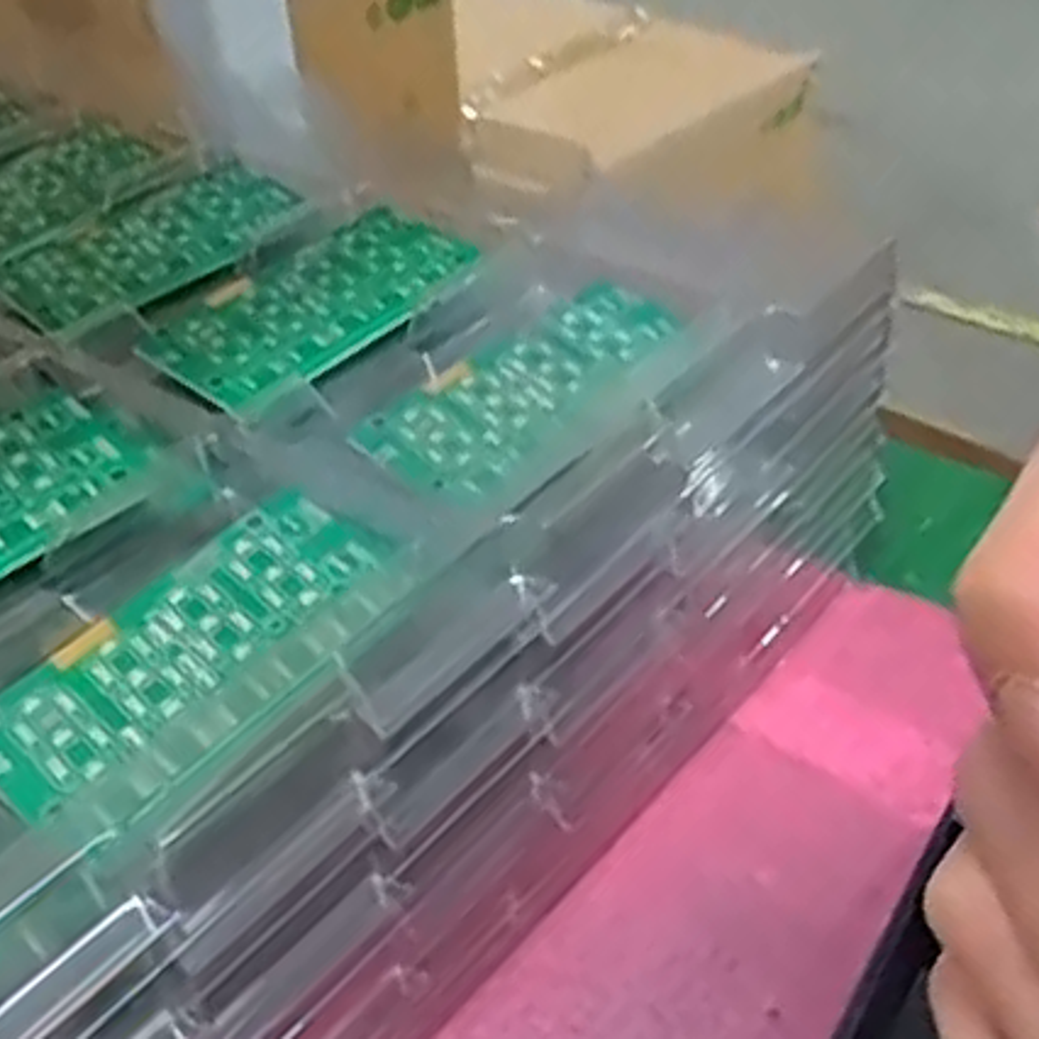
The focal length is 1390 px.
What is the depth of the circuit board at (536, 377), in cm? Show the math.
Edge pixels: (399, 475), (666, 307)
Physical size ≈ 8.2 cm
Size in pixels = √((666 − 399)² + (475 − 307)²) = 315 px
Distance from the camera = focal length × physical size / size in pixels = 1390 × 8.2 / 315 = 36.2 cm
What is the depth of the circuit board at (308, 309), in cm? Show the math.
Edge pixels: (181, 386), (454, 235)
Physical size ≈ 8.6 cm
Size in pixels = √((454 − 181)² + (386 − 235)²) = 312 px
Distance from the camera = focal length × physical size / size in pixels = 1390 × 8.6 / 312 = 38.3 cm
